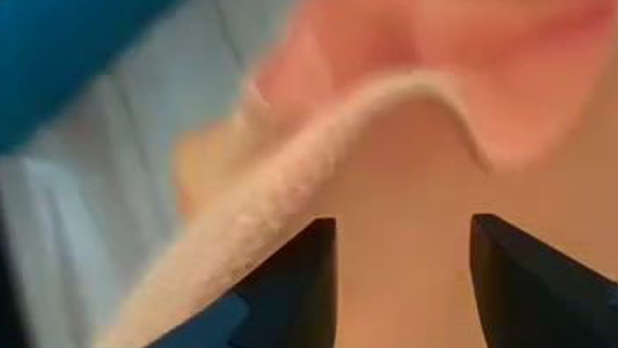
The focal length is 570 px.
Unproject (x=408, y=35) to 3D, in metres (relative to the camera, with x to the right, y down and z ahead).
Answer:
(0.027, -0.037, 0.148)

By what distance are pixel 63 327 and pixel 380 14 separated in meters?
0.20

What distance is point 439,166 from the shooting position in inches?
5.94

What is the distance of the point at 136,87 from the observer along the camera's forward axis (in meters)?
0.23

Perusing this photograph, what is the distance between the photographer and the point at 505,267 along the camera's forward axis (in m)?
0.09

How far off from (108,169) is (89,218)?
0.03 m

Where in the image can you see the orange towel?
[394,200]

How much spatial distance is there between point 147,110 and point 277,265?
6.52 inches

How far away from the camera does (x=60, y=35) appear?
22.3 cm

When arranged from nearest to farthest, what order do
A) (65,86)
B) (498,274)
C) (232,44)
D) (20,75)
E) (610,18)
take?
1. (498,274)
2. (610,18)
3. (232,44)
4. (20,75)
5. (65,86)

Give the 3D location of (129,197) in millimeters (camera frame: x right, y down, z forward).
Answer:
(-73, 9, 238)

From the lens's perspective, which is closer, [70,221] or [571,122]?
[571,122]

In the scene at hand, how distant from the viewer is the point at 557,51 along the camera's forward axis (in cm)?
13.3

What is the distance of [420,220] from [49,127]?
0.628 ft

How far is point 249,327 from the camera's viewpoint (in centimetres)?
6.5

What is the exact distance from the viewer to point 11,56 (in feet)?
0.73

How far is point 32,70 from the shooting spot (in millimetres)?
236

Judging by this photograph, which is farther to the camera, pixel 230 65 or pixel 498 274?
pixel 230 65
